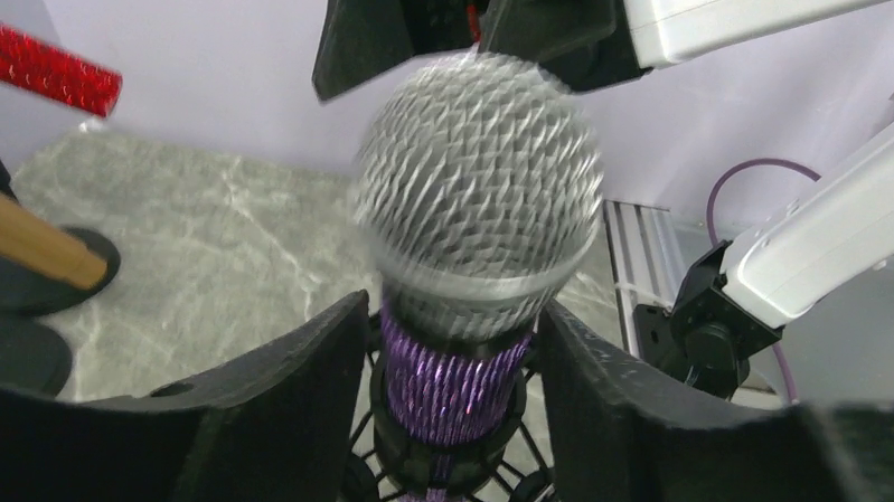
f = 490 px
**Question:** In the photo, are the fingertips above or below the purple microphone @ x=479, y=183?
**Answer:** below

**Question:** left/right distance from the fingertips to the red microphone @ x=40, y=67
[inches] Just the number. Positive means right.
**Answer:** -11.9

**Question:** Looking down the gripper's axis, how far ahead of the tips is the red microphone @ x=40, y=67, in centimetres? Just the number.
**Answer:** 22.9

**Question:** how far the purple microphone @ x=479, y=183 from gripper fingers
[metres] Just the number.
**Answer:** 0.068

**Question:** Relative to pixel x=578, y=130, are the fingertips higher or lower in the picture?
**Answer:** lower

